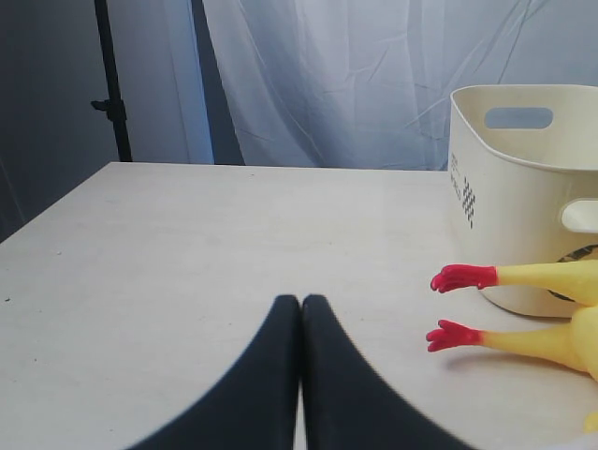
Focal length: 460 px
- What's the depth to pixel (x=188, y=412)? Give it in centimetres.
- roughly 7 centimetres
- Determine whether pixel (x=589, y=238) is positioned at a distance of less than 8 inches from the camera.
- no
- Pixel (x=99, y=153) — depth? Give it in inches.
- roughly 46 inches
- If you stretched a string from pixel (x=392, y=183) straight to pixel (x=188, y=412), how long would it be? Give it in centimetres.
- roughly 60 centimetres
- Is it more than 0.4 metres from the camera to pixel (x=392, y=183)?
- yes
